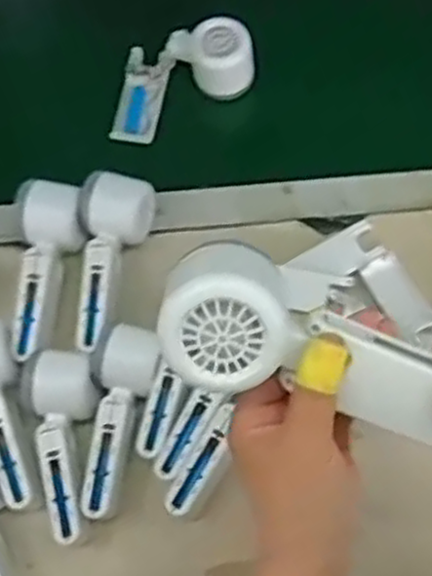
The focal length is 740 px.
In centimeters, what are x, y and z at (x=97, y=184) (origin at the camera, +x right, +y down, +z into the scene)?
(-10.3, -8.8, 68.8)

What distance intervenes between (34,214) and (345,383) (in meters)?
0.426

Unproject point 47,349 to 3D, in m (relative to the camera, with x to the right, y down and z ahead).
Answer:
(-0.145, 0.055, 0.657)

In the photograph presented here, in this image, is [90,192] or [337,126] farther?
[337,126]

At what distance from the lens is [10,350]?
2.168ft

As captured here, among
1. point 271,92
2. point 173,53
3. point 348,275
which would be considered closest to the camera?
point 348,275

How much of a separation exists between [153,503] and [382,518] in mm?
196

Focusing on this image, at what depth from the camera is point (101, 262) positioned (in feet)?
2.229

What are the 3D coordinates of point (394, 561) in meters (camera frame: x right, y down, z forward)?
(0.150, 0.231, 0.594)

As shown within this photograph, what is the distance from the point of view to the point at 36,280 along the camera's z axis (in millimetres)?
682

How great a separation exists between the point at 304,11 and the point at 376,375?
0.535 m

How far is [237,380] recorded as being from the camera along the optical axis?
338 millimetres

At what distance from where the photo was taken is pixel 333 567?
1.140 ft

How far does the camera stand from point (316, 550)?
1.115ft

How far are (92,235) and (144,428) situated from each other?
0.619ft

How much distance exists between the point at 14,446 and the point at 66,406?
2.11 inches

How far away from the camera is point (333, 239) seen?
70.7 cm

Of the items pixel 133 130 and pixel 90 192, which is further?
pixel 133 130

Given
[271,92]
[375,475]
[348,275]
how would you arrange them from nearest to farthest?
[375,475], [348,275], [271,92]

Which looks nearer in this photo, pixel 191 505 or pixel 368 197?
pixel 191 505

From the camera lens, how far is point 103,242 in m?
0.690

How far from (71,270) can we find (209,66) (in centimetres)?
23.1

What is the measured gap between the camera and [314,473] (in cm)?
34.0
